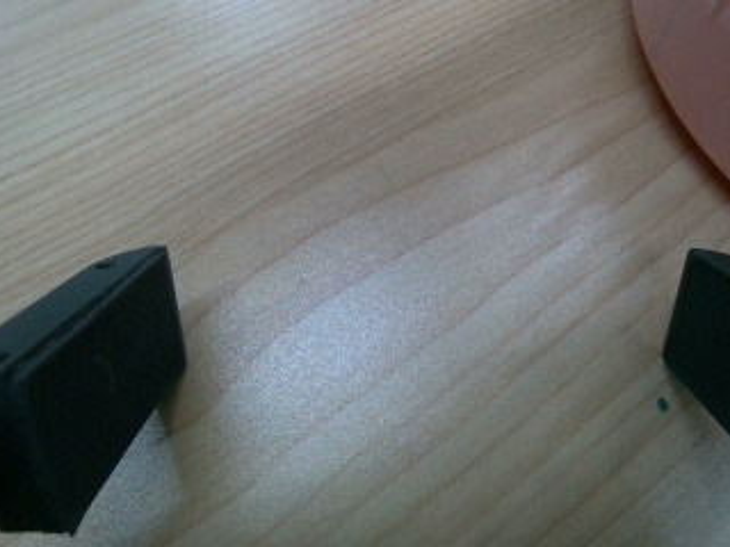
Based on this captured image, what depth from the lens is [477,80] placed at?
0.423 feet

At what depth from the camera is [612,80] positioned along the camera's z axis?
0.13 m

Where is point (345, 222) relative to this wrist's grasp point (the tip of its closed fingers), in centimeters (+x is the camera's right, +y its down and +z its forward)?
(-2.1, -1.4, 0.6)

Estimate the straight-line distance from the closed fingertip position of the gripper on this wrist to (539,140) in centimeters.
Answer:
4.6

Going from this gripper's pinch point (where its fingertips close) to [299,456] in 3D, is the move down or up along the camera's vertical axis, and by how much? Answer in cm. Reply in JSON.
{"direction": "down", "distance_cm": 3.4}

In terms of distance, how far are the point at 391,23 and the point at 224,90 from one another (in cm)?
4.9

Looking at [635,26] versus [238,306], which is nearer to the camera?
[238,306]

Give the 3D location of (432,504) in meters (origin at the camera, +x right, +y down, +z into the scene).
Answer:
(0.013, 0.044, 0.094)

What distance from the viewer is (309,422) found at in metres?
0.10

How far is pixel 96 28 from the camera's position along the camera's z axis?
142 millimetres

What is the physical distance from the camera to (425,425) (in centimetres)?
10.0

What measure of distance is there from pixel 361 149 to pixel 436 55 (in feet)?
0.12

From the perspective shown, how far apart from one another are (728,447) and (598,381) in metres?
0.03

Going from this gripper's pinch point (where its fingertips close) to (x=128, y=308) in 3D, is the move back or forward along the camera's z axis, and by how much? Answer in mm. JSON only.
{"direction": "back", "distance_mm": 36}

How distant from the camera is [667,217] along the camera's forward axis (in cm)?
11.3

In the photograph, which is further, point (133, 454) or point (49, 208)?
point (49, 208)

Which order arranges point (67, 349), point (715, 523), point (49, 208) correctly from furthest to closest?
point (49, 208)
point (715, 523)
point (67, 349)

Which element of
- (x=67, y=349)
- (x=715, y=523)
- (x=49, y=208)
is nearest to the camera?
(x=67, y=349)

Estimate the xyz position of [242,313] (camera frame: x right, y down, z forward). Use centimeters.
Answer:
(-2.6, 0.9, 11.0)

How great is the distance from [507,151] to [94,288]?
94 millimetres

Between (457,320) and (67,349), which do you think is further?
(457,320)

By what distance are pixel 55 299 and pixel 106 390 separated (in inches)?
0.56

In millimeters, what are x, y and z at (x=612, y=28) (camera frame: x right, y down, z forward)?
(70, -69, 135)

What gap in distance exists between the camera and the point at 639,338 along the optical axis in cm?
10.3

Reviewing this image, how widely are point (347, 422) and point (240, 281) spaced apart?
0.04 meters

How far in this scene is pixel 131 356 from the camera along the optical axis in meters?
0.07

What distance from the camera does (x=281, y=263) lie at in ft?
0.37
